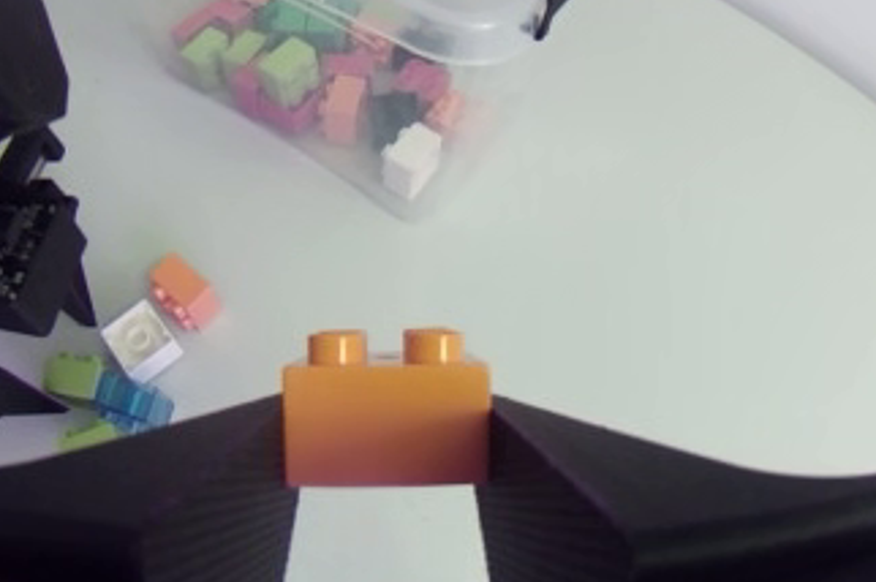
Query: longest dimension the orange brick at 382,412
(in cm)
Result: That's around 3.2 cm.
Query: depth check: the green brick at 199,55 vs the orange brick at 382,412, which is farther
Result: The more distant is the green brick.
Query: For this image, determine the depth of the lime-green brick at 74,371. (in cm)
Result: Maybe 28.1 cm.
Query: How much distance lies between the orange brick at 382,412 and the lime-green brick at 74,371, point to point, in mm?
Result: Just about 252 mm.
